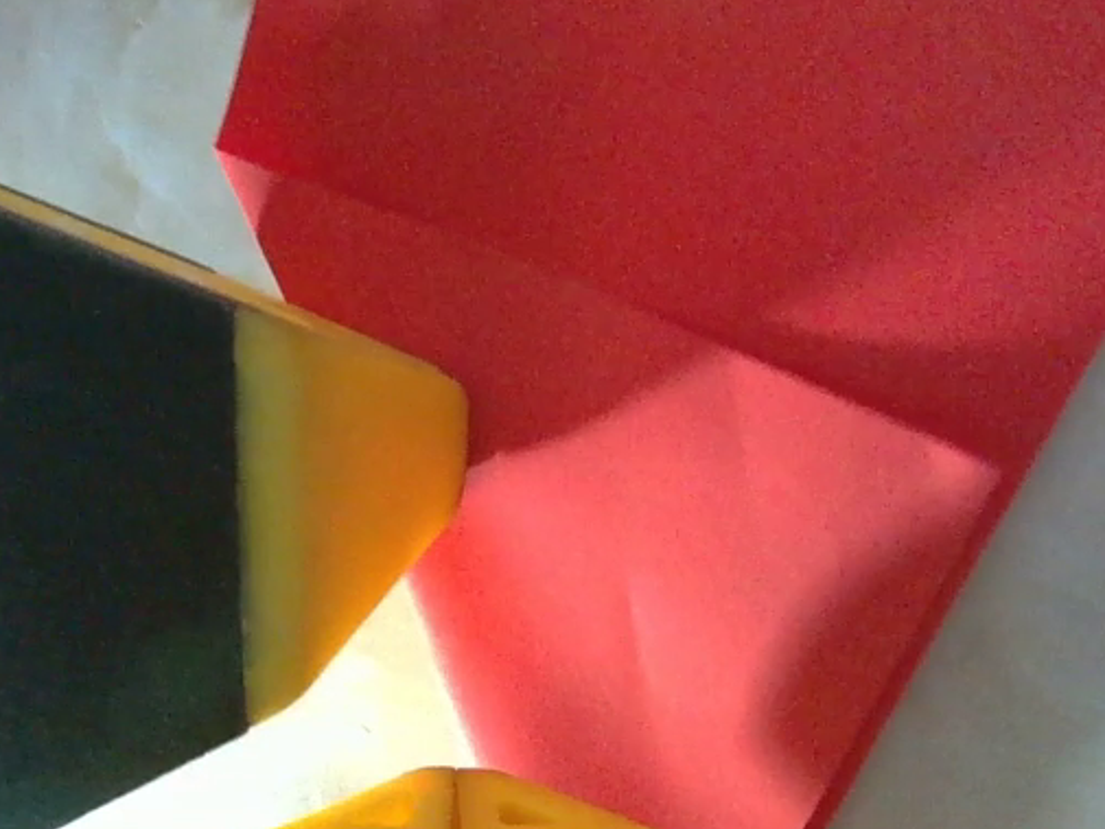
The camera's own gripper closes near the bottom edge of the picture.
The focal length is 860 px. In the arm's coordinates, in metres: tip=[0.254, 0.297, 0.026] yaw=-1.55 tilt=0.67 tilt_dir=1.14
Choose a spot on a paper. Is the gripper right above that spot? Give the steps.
Paper: at (766, 246)
Spot straight below the gripper: (527, 757)
Offset right in the image ≈ 0.024 m
Offset up in the image ≈ 0.059 m
Image right, in the arm's axes = (cos(yaw), sin(yaw)) = (cos(-1.55), sin(-1.55)) = (0.021, -1.000)
Image up, in the arm's axes = (-sin(yaw), cos(yaw)) = (1.000, 0.021)
Move = offset right × image right + offset up × image up = 0.024 × (0.021, -1.000) + 0.059 × (1.000, 0.021) = (0.060, -0.023) m
Target = tip + move = (0.254, 0.297) + (0.060, -0.023) = (0.314, 0.274) m
Length of the move = √(0.060² + (-0.023)²) = 0.064 m
Lined up (within 0.02 m)? 0.064 ≥ 0.02, so no
